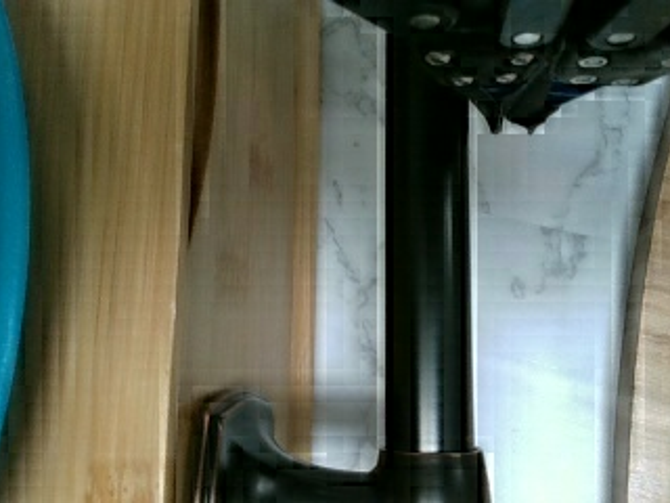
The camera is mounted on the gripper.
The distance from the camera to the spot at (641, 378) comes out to 198 mm.
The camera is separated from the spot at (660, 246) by 202 mm.
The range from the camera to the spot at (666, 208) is 203 mm.
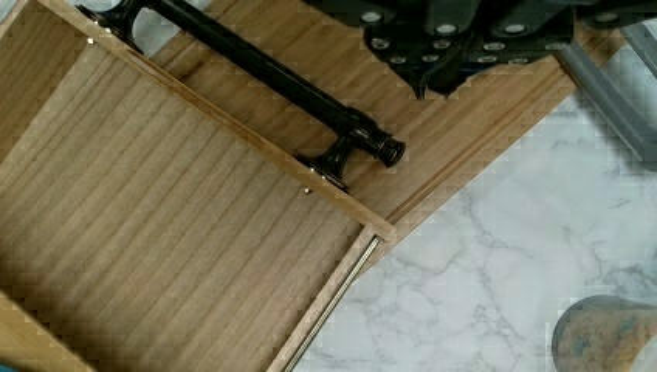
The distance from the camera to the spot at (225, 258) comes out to 439 mm.
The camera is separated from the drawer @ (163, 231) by 448 mm.
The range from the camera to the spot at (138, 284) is 445 mm.
